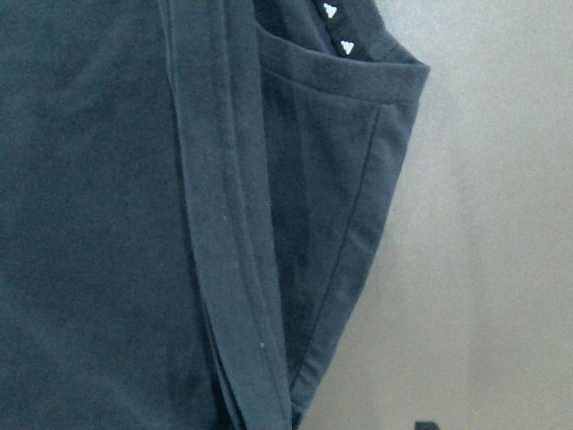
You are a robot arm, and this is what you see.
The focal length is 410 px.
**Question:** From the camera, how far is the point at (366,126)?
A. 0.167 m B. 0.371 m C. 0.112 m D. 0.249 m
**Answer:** A

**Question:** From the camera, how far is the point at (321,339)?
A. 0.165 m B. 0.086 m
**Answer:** A

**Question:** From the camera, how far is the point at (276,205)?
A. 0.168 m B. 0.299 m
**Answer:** A

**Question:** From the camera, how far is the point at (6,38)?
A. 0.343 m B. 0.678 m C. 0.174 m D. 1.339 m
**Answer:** C

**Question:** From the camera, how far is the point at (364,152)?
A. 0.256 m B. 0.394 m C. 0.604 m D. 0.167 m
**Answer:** D

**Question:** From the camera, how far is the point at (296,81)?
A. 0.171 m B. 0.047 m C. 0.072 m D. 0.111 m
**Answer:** A

